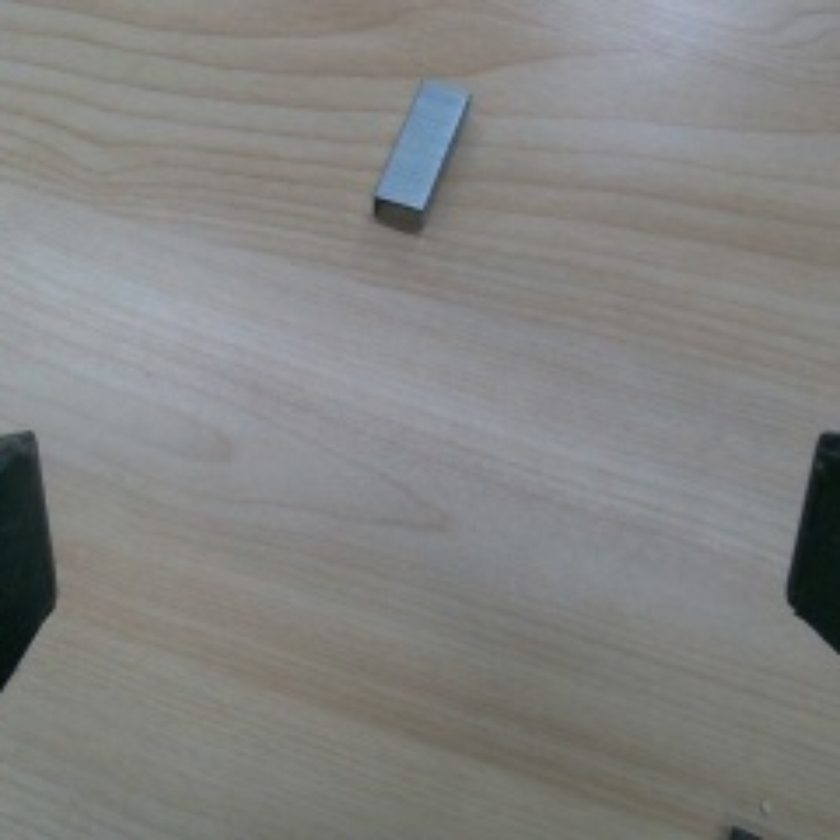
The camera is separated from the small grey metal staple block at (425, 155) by 177 millimeters.
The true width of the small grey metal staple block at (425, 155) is 13 millimeters.
